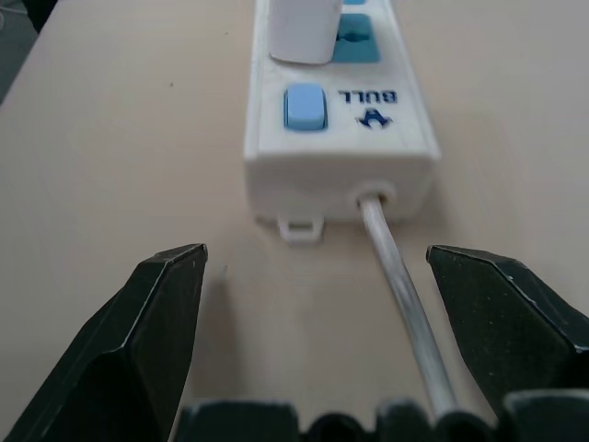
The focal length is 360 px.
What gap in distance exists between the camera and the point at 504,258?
0.08m

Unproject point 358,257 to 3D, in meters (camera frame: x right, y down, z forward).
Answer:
(0.024, 0.013, 0.125)

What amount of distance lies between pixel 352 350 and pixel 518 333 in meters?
0.05

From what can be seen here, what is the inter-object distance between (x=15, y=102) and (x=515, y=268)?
0.20m

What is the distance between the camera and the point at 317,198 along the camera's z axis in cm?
11.4

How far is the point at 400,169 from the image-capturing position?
10.6 cm

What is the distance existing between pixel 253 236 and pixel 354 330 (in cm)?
4.6

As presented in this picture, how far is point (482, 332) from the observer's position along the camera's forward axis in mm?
77

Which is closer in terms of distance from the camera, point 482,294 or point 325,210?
point 482,294

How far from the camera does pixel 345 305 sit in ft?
0.38

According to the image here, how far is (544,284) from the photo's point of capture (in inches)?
2.68

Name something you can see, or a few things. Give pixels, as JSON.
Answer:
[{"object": "cord", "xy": [406, 303]}]

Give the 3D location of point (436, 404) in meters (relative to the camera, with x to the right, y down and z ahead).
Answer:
(0.036, 0.045, 0.087)

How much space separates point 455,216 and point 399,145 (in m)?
0.05

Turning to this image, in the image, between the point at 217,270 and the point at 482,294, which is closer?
the point at 482,294

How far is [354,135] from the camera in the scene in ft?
0.34

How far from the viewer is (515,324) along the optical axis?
6.8 cm
